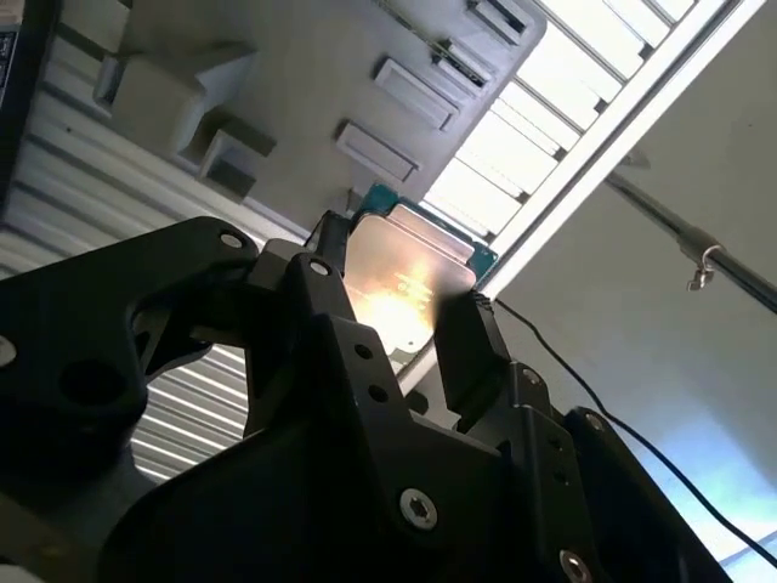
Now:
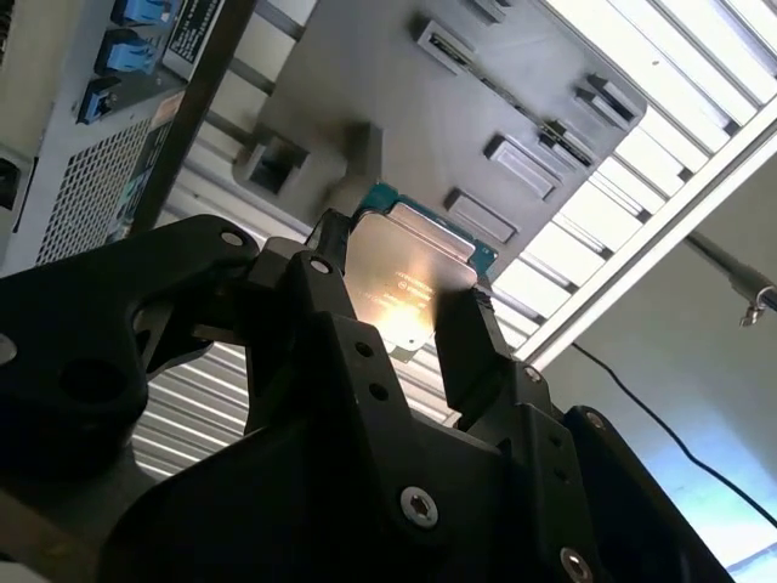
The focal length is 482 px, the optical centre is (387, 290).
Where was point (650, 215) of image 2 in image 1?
[565, 152]
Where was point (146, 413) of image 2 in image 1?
hidden
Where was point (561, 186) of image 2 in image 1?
[458, 113]
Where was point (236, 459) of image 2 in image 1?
on the gripper
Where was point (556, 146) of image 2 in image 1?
[445, 64]
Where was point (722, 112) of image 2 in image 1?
[635, 32]
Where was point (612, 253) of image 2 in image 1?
[528, 196]
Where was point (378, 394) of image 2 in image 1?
on the gripper
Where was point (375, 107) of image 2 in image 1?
[248, 23]
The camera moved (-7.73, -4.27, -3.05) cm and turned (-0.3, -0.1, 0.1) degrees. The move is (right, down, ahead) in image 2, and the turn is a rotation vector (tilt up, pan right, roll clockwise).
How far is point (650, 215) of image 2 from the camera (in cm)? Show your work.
In image 1: (565, 152)
Lens distortion: small
With the camera's turn undone = (565, 152) rotated by (0.3, 0.1, -0.1) degrees = (566, 149)
Shift in x = 566 − 650 = -84 px
Pixels from centre = 566 − 387 = 179 px
Depth = (focal length × move right − pixels from centre × move ahead) / shift = (482 × (-7.73) − 179 × (-3.05)) / (-84) = (-3725.86 − (-545.95)) / (-84) = -3179.91 / (-84) = 37.9 cm
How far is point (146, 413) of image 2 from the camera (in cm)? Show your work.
In image 1: hidden, so can't triangulate
Depth ≈ 47.5 cm
